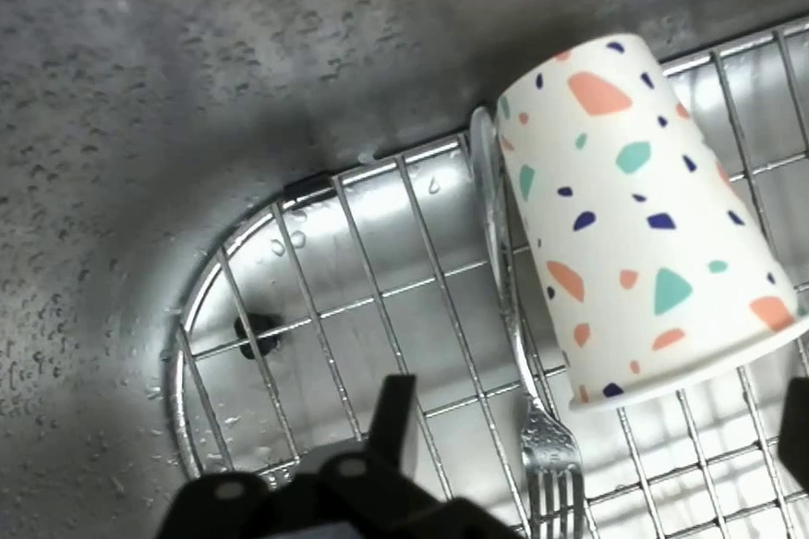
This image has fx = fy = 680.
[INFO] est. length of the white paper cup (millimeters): 111
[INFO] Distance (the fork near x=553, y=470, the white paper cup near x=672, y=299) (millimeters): 114
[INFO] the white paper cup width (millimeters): 67
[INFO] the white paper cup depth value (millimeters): 208
